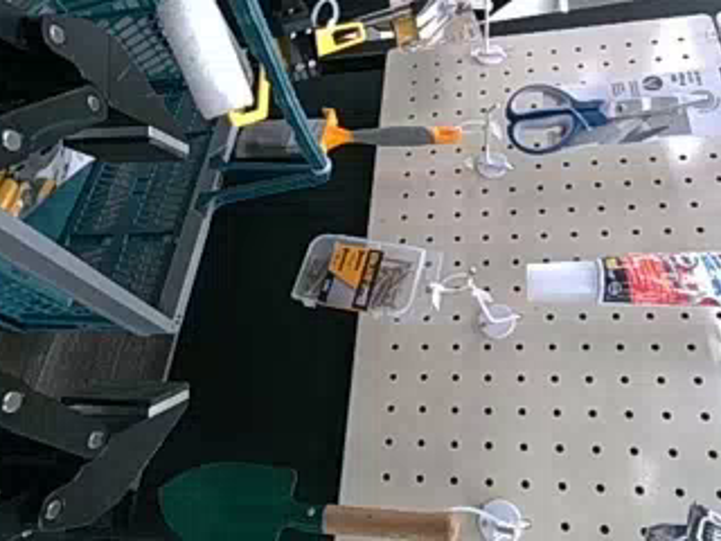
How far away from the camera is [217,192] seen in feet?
1.50

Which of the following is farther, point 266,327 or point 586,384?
point 266,327

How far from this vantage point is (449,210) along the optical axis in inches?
20.54

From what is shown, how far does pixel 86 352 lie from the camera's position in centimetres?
53.7

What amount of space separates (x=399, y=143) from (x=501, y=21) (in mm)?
300

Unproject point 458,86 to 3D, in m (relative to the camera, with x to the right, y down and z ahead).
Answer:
(0.122, -0.228, 0.597)

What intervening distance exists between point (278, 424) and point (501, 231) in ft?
1.00

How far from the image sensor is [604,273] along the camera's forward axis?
35.2cm

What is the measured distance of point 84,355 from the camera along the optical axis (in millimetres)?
538

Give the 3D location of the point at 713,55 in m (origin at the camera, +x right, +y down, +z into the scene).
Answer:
(0.403, -0.246, 0.524)

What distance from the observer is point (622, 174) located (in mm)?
488

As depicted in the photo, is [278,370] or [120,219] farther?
[278,370]

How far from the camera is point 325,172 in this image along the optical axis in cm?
42.6

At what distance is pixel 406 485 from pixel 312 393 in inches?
5.34

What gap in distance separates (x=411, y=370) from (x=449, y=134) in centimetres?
23.7

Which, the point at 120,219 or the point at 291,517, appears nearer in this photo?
the point at 291,517

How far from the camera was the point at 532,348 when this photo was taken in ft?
1.51
